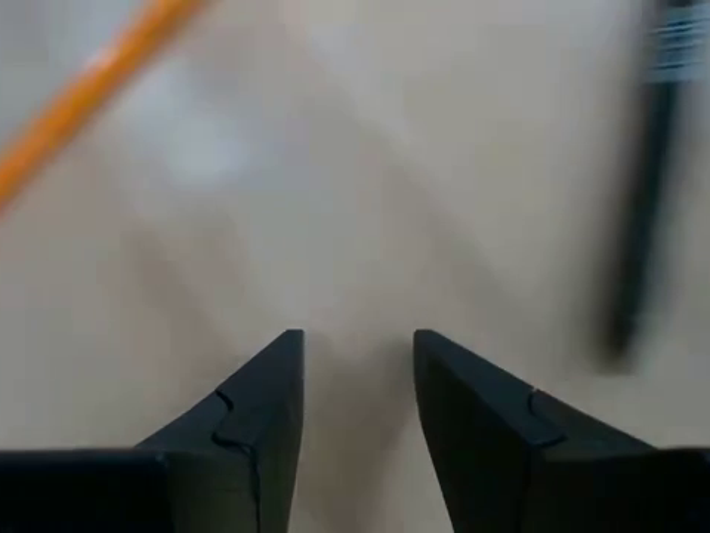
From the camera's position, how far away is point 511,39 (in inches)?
4.62

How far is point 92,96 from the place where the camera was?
0.412 ft

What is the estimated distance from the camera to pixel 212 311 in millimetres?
116

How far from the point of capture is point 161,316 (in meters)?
0.117

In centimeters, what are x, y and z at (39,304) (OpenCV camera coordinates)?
(-8.4, 1.0, 12.0)

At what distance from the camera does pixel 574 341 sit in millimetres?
107

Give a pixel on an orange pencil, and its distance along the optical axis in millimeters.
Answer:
(15, 153), 126 millimeters

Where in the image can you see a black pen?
(648, 193)

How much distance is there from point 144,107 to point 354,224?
0.217ft

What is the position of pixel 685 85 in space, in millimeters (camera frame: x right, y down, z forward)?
(74, -41, 112)

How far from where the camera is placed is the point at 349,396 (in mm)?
110

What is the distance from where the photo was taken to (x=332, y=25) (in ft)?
0.401

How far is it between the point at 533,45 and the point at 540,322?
6.5 cm

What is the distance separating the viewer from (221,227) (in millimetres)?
118

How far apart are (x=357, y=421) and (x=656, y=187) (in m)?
0.084

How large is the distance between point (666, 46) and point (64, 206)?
153mm
